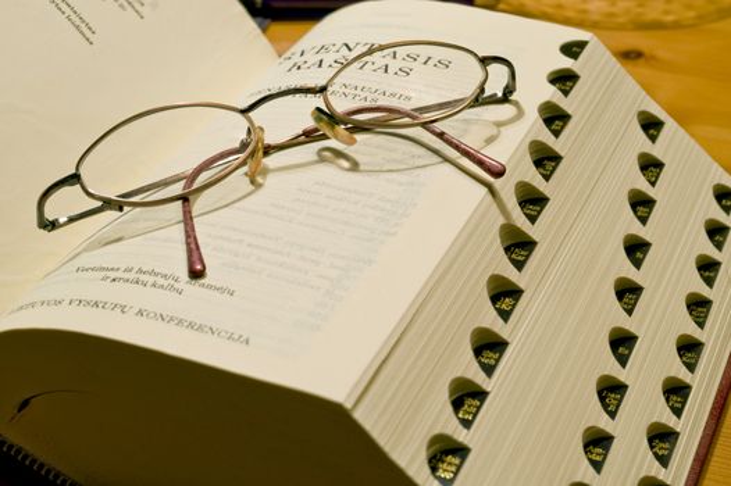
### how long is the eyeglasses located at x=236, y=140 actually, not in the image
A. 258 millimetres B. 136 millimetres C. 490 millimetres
B

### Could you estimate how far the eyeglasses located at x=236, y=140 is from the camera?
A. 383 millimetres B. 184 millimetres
A

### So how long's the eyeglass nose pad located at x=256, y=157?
15 millimetres.

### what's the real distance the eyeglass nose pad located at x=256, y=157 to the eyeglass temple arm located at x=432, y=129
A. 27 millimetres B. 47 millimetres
B

